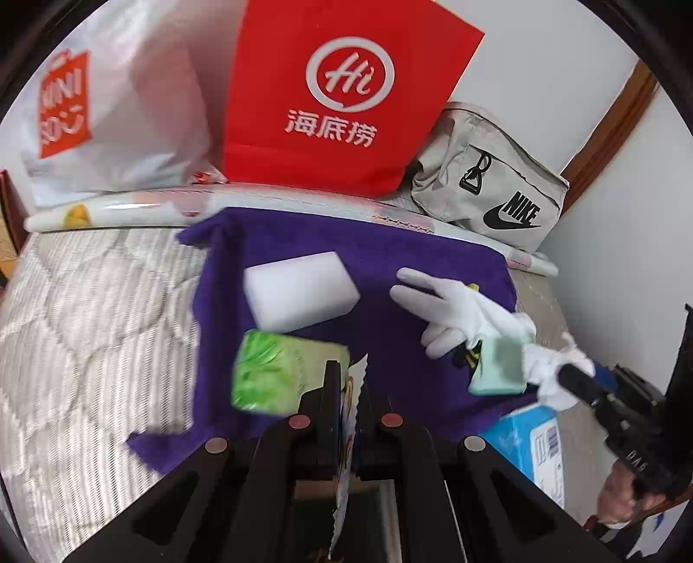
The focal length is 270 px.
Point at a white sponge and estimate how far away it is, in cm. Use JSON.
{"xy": [294, 294], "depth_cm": 19.5}
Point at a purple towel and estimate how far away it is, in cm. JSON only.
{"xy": [424, 389], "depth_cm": 22.3}
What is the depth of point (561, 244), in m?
0.517
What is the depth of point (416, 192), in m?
0.366
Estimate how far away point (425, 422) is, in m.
0.205
